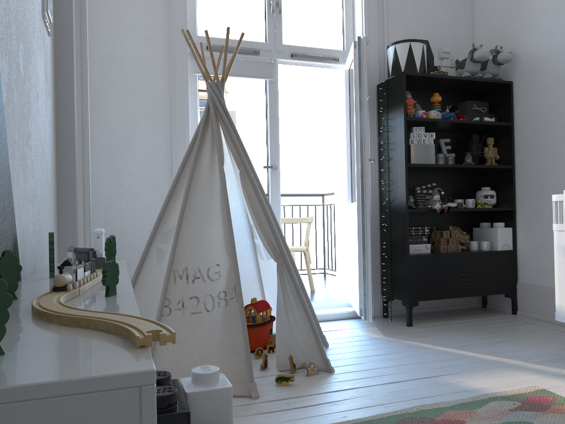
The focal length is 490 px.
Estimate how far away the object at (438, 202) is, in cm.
329.2
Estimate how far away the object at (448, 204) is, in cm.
345.3
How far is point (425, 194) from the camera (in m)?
3.55
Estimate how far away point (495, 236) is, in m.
3.54
